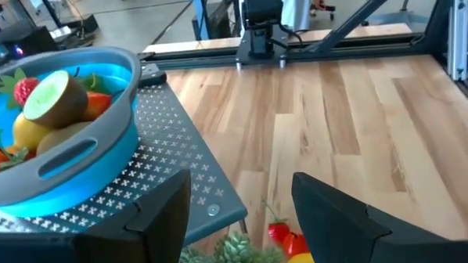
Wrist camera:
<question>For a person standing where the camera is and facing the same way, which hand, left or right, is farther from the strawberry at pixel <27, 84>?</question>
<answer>right</answer>
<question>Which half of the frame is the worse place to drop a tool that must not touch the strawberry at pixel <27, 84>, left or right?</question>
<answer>left</answer>
